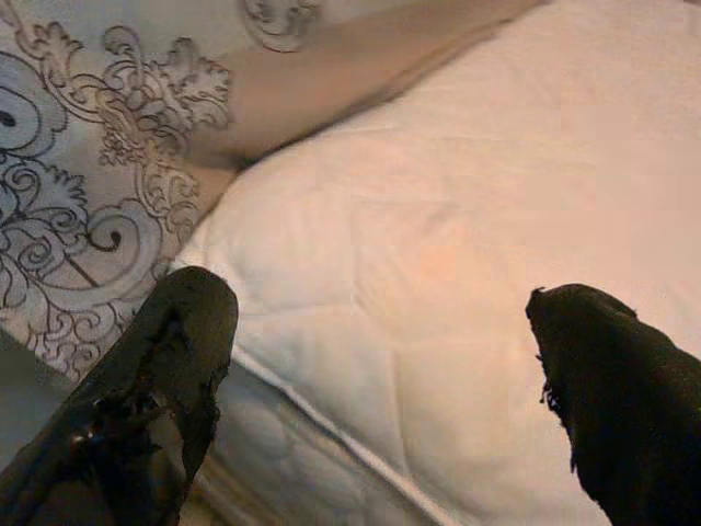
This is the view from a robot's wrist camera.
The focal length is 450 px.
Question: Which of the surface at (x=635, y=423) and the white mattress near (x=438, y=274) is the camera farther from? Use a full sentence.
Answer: Of the two, the surface at (x=635, y=423) and the white mattress near (x=438, y=274), the farther is the white mattress near (x=438, y=274).

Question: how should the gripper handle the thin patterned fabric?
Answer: pinch it gently, don't snag it

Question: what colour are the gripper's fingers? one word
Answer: black

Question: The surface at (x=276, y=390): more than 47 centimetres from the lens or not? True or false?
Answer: False.

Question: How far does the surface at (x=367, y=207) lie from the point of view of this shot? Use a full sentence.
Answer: The z-distance from the camera to the surface at (x=367, y=207) is 37 centimetres.

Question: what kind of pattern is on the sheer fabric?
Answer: swirly floral scrollwork

